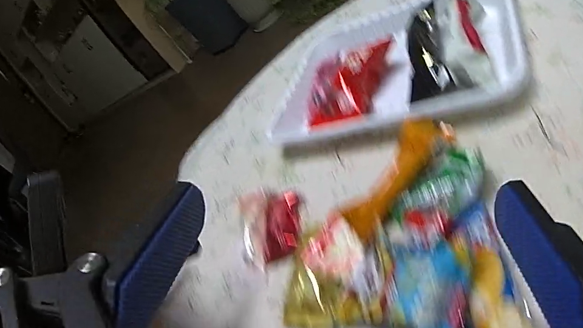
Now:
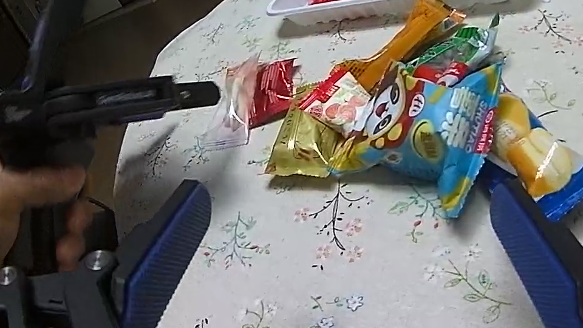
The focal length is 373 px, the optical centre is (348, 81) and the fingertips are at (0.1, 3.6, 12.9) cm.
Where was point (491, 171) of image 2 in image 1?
out of view
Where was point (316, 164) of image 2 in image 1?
[322, 316]
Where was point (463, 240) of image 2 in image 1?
out of view
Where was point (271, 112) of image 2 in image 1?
[282, 252]
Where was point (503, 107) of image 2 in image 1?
[479, 275]
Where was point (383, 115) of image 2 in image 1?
[371, 287]
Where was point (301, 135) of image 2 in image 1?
[306, 291]
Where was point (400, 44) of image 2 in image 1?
[389, 189]
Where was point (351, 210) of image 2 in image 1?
out of view
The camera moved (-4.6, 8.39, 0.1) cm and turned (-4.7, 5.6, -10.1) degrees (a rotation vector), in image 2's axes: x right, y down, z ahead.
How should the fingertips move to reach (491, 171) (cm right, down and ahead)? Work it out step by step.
In image 1: out of view, so can't triangulate
Depth ~ 17.6 cm
Right of the camera ~ 7.3 cm
Down from the camera ~ 4.6 cm
Offset = (right, down, depth) - fingertips = (7.3, 4.6, 17.6) - (0.1, 3.6, 12.9) = (7.2, 1.0, 4.7) cm
Would closing now pinch that exact spot? no
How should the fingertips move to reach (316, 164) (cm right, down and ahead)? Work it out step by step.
In image 1: (322, 316)
Lens distortion: too large to triangulate
Depth ~ 22.4 cm
Right of the camera = (x - centre x) * depth / focal length = (316 - 348) * 22.4 / 373 = -1.9 cm
Down from the camera = (y - centre y) * depth / focal length = (164 - 81) * 22.4 / 373 = 5.0 cm
Offset = (right, down, depth) - fingertips = (-1.9, 5.0, 22.4) - (0.1, 3.6, 12.9) = (-2.0, 1.4, 9.5) cm
Would closing now pinch that exact spot? no
